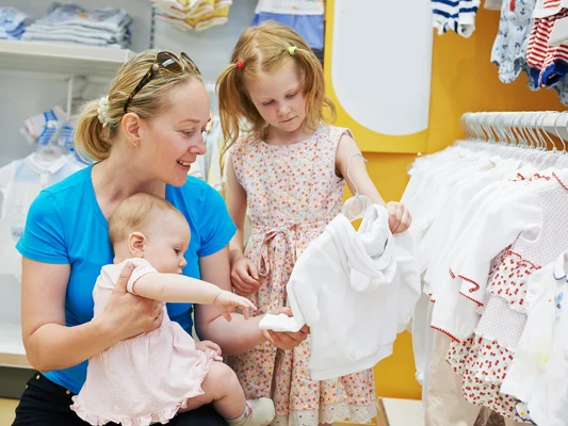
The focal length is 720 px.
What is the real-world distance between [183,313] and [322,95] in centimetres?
73

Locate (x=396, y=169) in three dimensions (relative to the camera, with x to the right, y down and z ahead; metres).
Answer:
(0.45, -0.17, 2.85)

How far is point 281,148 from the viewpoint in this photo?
6.77ft

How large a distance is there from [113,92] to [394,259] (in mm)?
740

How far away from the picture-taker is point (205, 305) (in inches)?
70.3

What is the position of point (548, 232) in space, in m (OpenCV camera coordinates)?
(0.53, 0.04, 1.43)

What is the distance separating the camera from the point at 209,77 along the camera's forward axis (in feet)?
11.7

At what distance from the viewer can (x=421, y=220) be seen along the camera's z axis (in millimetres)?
2029

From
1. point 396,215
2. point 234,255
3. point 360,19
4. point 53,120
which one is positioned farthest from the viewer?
point 53,120

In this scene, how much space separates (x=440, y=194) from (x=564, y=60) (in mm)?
476

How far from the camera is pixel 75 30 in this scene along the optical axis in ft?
10.6

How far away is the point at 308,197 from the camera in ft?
6.68

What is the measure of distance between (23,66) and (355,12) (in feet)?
5.81

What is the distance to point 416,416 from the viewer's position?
8.75 ft

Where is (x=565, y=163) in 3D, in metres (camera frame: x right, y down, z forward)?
(0.60, -0.11, 1.54)

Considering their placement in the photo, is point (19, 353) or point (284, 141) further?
point (19, 353)

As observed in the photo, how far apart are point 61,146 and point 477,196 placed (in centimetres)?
229

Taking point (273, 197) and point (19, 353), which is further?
point (19, 353)

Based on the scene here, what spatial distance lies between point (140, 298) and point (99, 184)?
1.07 ft

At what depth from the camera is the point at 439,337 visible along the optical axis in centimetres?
177

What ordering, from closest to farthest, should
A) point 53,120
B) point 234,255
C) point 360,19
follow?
point 234,255
point 360,19
point 53,120

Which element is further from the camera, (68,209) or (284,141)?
(284,141)

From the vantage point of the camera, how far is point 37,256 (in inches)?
61.2
